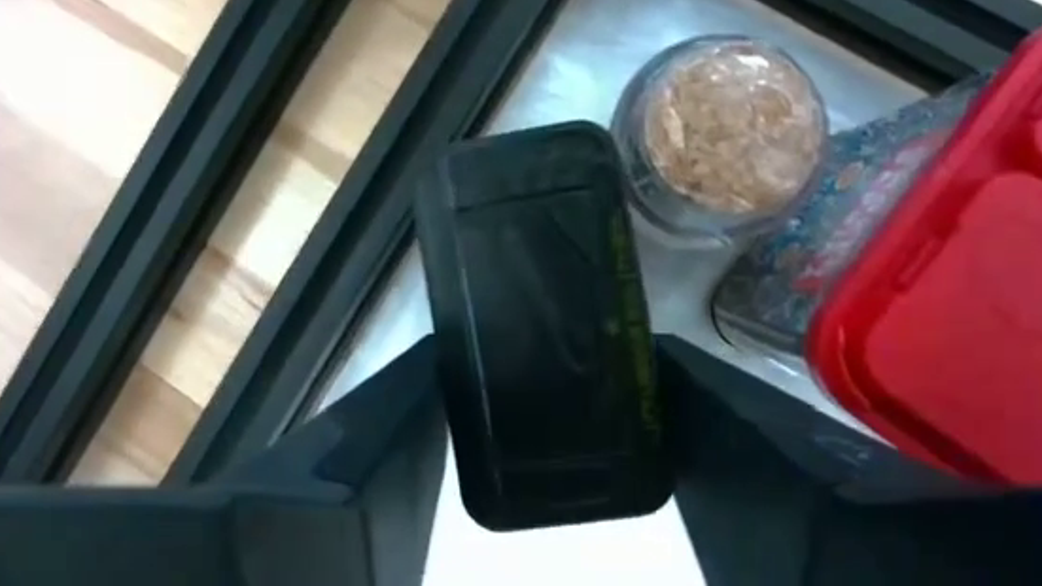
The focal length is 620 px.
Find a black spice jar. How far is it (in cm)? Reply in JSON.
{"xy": [545, 286], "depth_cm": 9.0}
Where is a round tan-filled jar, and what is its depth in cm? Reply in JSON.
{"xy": [721, 131], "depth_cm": 11.0}
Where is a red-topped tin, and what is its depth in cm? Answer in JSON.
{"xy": [972, 292], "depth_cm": 8.2}
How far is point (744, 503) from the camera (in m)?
0.072
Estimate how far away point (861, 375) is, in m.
0.085
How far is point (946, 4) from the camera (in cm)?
14.4
